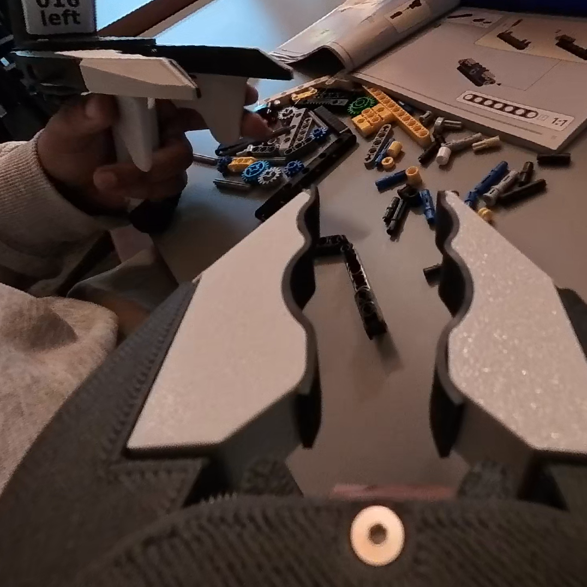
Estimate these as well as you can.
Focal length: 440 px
What distance is the spot at pixel (188, 190) from the camera at? I need it in centimeters. Answer in JSON. -> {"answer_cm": 35.6}
Depth to the spot at pixel (412, 157), please. I need it in centimeters. Answer in JSON. -> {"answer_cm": 25.6}
i need the depth for the spot at pixel (82, 435)
I need it in centimeters. Answer in JSON. -> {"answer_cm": 7.5}
